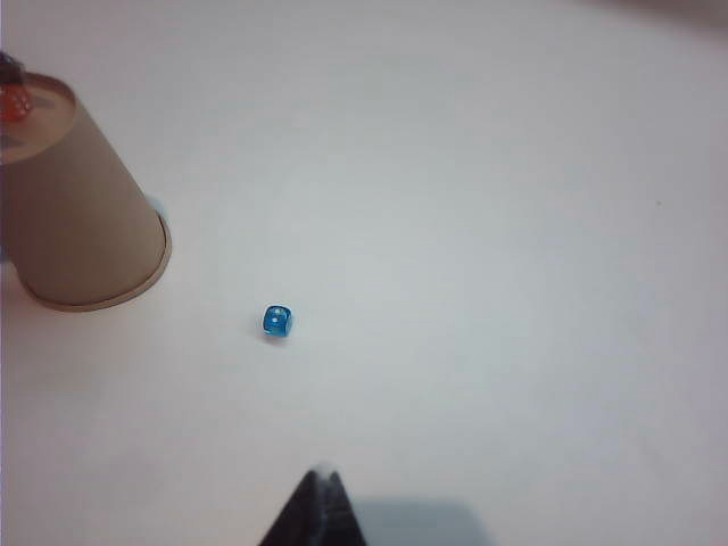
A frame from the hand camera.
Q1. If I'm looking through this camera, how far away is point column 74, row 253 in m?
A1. 0.232 metres

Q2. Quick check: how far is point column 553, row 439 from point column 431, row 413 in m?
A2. 0.058 metres

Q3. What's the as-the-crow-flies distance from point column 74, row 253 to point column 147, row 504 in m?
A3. 0.114 metres

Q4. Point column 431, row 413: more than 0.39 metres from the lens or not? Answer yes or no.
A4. No

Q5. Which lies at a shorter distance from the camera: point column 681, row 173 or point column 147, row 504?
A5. Point column 147, row 504

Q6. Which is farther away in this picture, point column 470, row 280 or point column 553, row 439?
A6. Point column 470, row 280

